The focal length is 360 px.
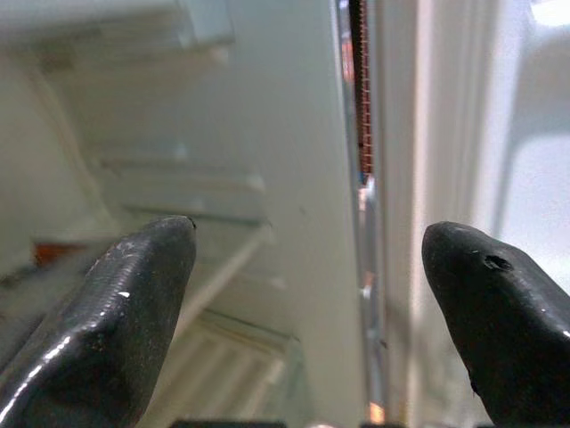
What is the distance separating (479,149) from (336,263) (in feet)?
0.551

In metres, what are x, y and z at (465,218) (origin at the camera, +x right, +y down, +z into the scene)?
(0.141, 0.002, 0.277)

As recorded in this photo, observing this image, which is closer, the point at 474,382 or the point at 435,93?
the point at 474,382

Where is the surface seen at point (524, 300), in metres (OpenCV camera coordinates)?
(0.042, 0.015, 0.062)

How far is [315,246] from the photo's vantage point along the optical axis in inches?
13.91

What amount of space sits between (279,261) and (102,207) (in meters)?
0.247

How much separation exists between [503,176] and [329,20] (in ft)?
0.530

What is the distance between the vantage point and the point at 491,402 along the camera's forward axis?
71mm

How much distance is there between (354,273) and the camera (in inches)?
13.98

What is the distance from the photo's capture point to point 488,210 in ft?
0.871

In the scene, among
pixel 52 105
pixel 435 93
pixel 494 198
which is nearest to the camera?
pixel 435 93

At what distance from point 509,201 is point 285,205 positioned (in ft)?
0.601

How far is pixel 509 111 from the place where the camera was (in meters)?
0.222

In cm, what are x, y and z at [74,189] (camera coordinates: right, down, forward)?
(-26.0, -3.3, 44.0)

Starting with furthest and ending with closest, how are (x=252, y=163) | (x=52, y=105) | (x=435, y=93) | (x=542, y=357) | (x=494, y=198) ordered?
(x=52, y=105) > (x=252, y=163) > (x=494, y=198) > (x=435, y=93) > (x=542, y=357)

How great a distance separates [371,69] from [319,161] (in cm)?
8.6

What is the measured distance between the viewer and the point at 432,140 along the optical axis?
0.772ft

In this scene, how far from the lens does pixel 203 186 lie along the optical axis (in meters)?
0.368

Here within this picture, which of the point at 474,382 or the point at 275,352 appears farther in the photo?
the point at 275,352

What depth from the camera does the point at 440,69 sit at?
20.8 cm

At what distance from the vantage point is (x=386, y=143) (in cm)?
25.3

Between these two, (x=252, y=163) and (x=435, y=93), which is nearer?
(x=435, y=93)

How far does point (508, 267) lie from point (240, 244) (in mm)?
334
